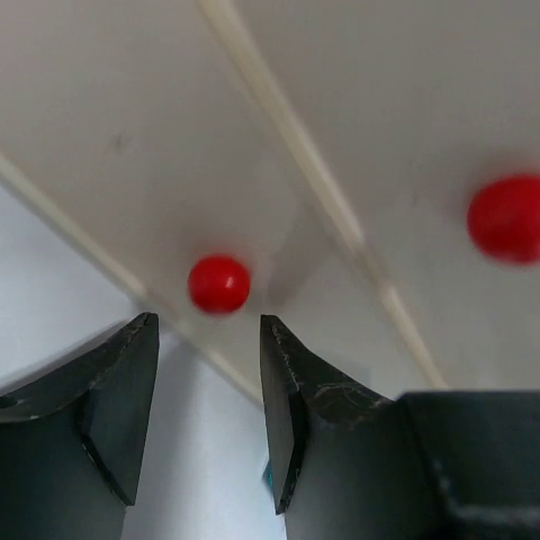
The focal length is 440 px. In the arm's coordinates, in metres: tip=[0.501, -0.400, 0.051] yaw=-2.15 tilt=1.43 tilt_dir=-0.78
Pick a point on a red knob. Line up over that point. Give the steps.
Red knob: at (520, 216)
Spot straight below the gripper: (207, 323)
Error right in the image ≈ -0.007 m (as if seen from straight overhead; perspective puts the point's pixel right of the landing spot)
Error up in the image ≈ 0.005 m
Image right, in the arm's axes = (cos(yaw), sin(yaw)) = (cos(-2.15), sin(-2.15)) = (-0.547, -0.837)
Image up, in the arm's axes = (-sin(yaw), cos(yaw)) = (0.837, -0.547)
Move = error right · image right + error up · image up = -0.007 · (-0.547, -0.837) + 0.005 · (0.837, -0.547) = (0.008, 0.003) m
Goal = tip + move = (0.501, -0.400) + (0.008, 0.003) = (0.509, -0.397) m
Distance to move = √(0.008² + 0.003²) = 0.009 m
Lined up to begin with (within 0.02 m)? 0.009 < 0.02, so yes
